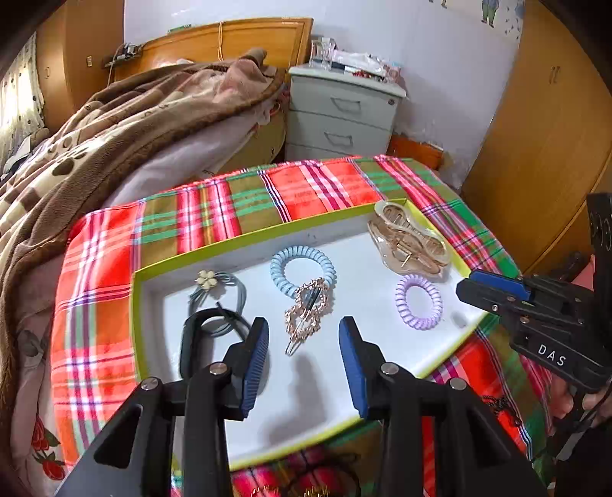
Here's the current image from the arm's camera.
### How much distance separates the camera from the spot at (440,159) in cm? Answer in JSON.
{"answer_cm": 94.3}

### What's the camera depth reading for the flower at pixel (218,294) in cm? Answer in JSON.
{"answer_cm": 18.1}

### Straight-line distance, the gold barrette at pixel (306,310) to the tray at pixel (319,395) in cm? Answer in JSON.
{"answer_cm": 6.3}

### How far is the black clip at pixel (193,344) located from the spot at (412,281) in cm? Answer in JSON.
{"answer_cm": 19.1}

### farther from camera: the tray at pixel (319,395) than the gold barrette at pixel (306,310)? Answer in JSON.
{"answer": false}

